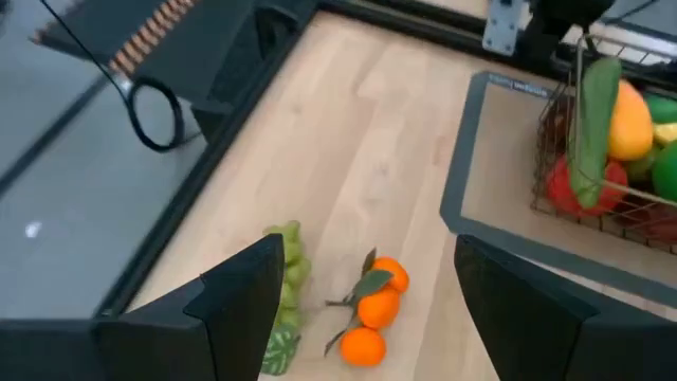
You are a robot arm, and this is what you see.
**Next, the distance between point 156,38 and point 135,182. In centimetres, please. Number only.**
76.1

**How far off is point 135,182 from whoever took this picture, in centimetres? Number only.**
134.3

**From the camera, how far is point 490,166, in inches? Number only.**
18.2

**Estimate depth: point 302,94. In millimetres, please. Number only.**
500

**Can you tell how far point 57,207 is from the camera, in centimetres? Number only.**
128.0

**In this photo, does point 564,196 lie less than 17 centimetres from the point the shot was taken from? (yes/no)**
no

